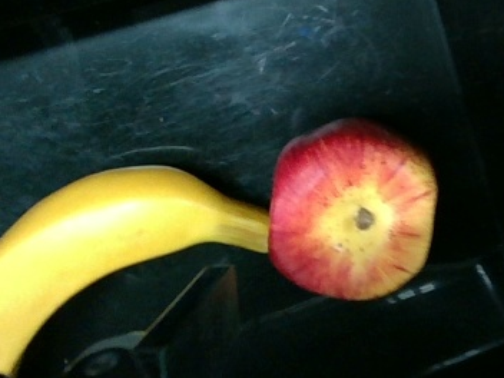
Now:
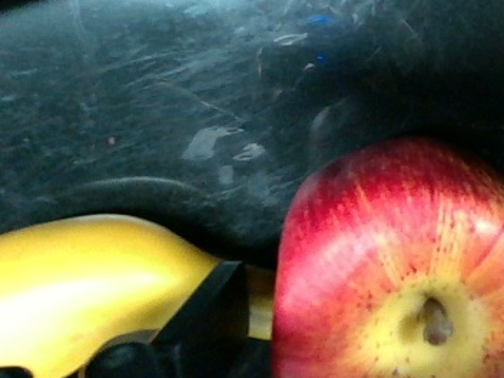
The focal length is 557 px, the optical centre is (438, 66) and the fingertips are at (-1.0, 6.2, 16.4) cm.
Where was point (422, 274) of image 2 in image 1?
[355, 187]
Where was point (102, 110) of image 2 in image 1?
[155, 100]
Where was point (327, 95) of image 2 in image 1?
[304, 92]
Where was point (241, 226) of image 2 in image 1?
[244, 179]
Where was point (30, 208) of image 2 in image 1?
[107, 162]
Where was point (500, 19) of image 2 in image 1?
[419, 43]
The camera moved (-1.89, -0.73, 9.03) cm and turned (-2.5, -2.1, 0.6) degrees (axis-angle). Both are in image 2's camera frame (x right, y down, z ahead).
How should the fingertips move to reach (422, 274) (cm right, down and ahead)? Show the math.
In image 1: (355, 187)
Lens distortion: small
Without the rotation = (355, 187) rotated by (2.5, 2.1, -0.6) degrees = (378, 162)
Disparity in y = 162 - 274 = -112 px
Pixels from centre = 162 - 66 = 96 px
Depth = (focal length · move down - pixels from centre · move ahead) / disparity = (557 · (-0.73) - 96 · 9.03) / (-112) = (-406.61 - 866.88) / (-112) = -1273.49 / (-112) = 11.4 cm
Right of the camera = (x - centre x) · depth / focal length = (422 - 438) · 11.4 / 557 = -0.3 cm
Down from the camera = (y - centre y) · depth / focal length = (274 - 66) · 11.4 / 557 = 4.3 cm
Offset = (right, down, depth) - fingertips = (-0.3, 4.3, 11.4) - (-1.0, 6.2, 16.4) = (0.7, -1.9, -5.0) cm
Between the fingers? no
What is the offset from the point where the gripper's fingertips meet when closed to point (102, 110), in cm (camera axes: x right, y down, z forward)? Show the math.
In image 1: (155, 100)
Lens distortion: small
Without the rotation = (155, 100) rotated by (2.5, 2.1, -0.6) degrees = (181, 78)
Disparity in x = 181 - 102 = 79 px
Pixels from centre = 181 - 438 = -257 px
Depth = (focal length · move right - pixels from centre · move ahead) / disparity = (557 · (-1.89) - (-257) · 9.03) / 79 = (-1052.73 - (-2320.71)) / 79 = 1267.98 / 79 = 16.1 cm
Right of the camera = (x - centre x) · depth / focal length = (102 - 438) · 16.1 / 557 = -9.7 cm
Down from the camera = (y - centre y) · depth / focal length = (110 - 66) · 16.1 / 557 = 1.3 cm
Offset = (right, down, depth) - fingertips = (-9.7, 1.3, 16.1) - (-1.0, 6.2, 16.4) = (-8.7, -4.9, -0.3) cm
Between the fingers? no
